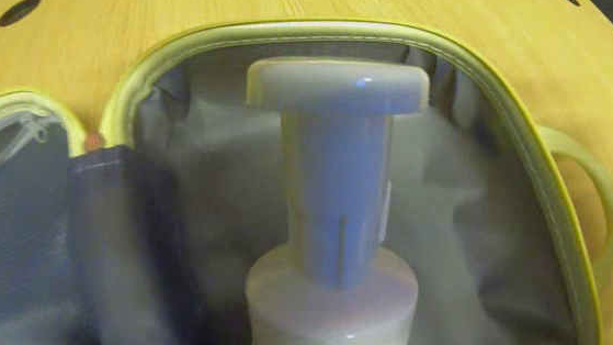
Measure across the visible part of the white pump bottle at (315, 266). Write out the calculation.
Actual size ≈ 4.5 cm
Opposite edges: (253, 266), (409, 267)
Size in the image = √((409 - 253)² + (267 - 266)²) = 156 px
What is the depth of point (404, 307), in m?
0.09
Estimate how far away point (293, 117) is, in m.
0.07
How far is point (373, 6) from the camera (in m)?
0.29
